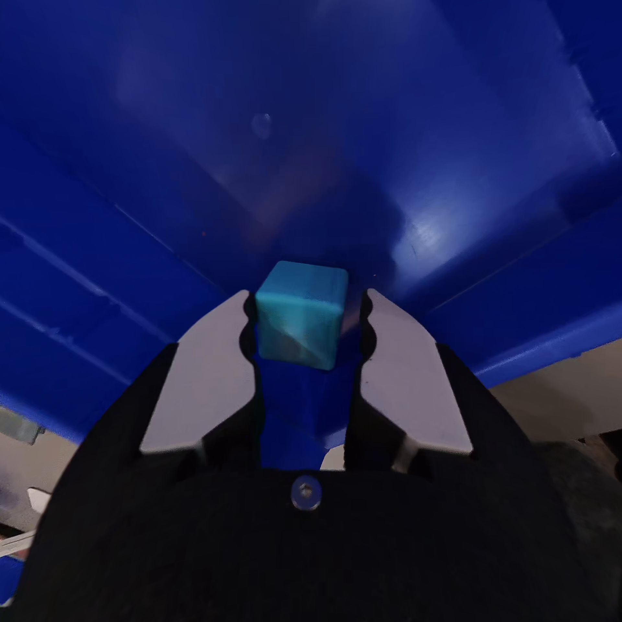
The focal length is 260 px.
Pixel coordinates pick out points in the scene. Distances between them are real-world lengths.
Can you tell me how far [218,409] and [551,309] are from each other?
12.7 cm

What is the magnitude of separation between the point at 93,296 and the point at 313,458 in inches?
5.68

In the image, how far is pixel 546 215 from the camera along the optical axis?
0.118 m

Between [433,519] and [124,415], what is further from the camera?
[124,415]

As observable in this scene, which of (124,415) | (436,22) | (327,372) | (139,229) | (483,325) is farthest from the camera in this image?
(327,372)

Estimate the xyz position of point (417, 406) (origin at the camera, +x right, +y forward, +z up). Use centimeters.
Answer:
(2.8, 6.9, -2.5)

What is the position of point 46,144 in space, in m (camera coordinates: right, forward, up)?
(-0.142, 0.140, 0.089)

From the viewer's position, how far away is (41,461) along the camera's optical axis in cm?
46.7

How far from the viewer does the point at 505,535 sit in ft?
0.153

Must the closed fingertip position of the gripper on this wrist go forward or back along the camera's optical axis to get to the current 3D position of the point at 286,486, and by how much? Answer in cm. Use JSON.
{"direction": "back", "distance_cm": 9.3}

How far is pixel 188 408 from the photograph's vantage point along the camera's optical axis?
69mm

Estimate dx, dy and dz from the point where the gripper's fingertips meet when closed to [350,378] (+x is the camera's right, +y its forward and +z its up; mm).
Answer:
(28, 31, -55)

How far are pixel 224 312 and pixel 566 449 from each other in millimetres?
288

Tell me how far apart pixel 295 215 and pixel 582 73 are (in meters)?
0.119

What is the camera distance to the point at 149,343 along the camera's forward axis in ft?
0.415

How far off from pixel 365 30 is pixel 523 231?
0.354 ft

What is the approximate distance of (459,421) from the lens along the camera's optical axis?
0.066 meters

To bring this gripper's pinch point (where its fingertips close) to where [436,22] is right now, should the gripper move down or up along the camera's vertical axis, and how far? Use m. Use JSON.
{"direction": "up", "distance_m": 0.093}

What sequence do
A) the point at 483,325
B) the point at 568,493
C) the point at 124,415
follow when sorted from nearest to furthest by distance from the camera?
the point at 124,415 → the point at 483,325 → the point at 568,493

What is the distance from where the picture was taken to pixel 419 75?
3.97 inches

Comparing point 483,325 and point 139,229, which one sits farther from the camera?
point 139,229

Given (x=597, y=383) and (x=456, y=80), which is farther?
(x=597, y=383)

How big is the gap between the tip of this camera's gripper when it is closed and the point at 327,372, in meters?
0.075

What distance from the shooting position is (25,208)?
0.120 metres

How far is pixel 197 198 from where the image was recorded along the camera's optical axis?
0.467 ft

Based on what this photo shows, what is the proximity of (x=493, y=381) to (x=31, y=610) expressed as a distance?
0.142 meters

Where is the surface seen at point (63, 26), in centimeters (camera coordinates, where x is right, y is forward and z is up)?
(-10.5, 11.1, 12.1)
